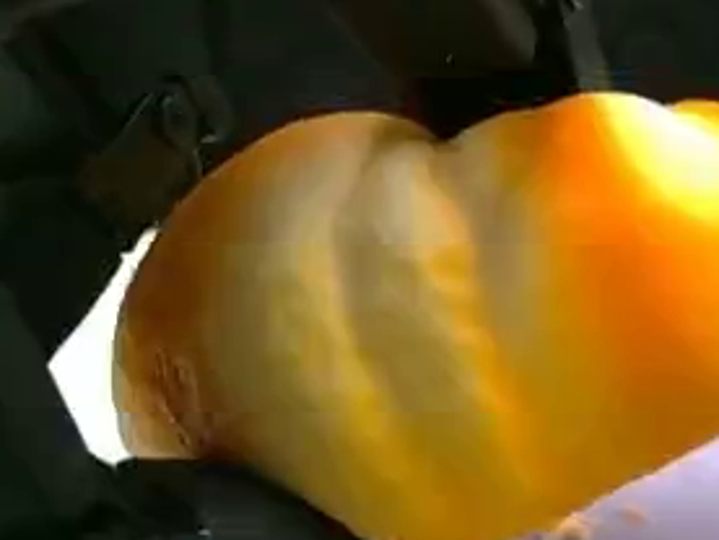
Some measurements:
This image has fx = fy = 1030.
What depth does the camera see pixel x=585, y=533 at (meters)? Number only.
0.215
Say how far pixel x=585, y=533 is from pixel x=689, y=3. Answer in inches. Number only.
22.9
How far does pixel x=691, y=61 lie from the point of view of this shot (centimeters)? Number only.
71.9
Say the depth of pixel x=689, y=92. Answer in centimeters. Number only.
72.6
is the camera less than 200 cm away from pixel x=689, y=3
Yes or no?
Yes.
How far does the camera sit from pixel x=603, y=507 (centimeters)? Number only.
22.1
